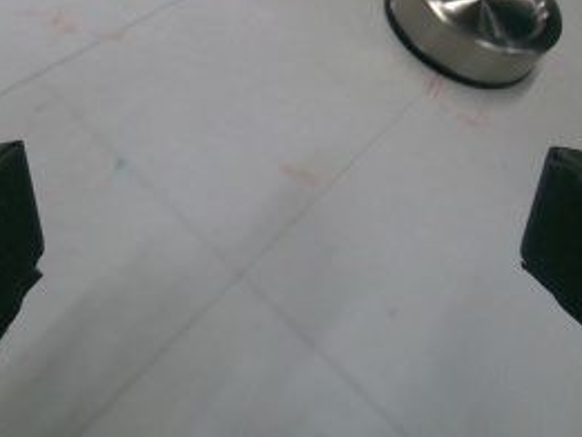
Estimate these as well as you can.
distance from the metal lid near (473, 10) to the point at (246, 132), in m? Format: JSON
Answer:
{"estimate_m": 0.12}
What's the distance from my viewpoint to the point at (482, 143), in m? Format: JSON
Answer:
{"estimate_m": 0.19}
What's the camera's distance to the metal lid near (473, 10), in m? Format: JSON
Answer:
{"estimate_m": 0.21}
